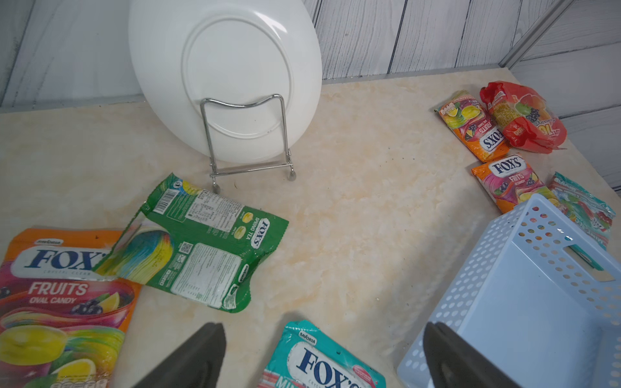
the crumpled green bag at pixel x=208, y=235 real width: 15.3 cm
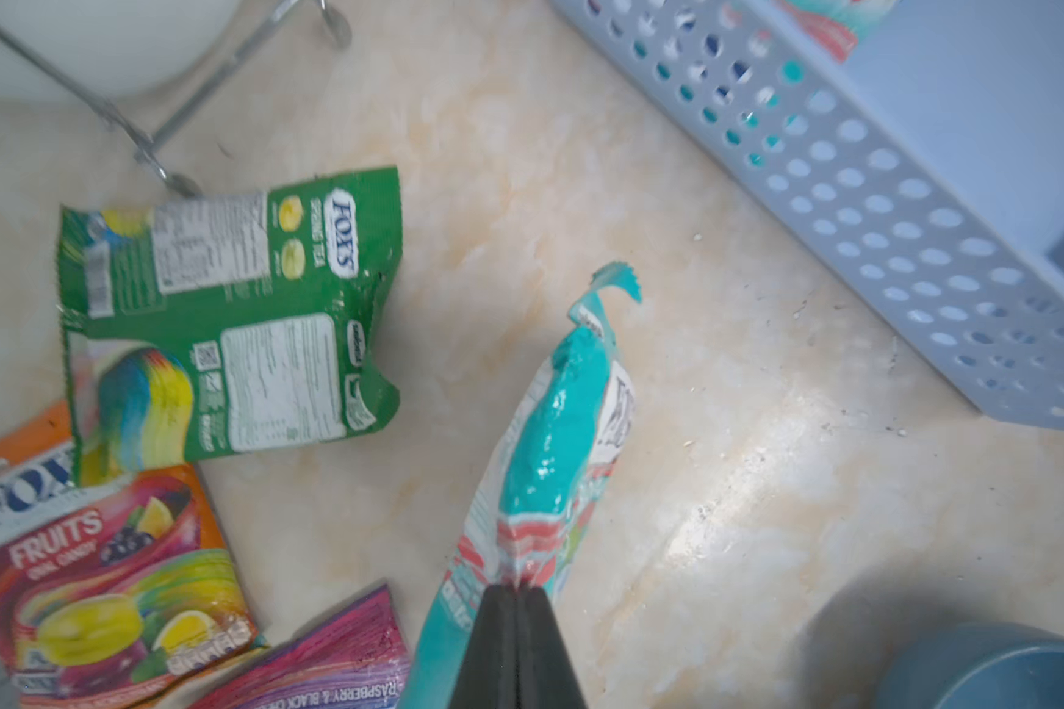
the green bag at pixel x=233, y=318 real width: 15.7 cm
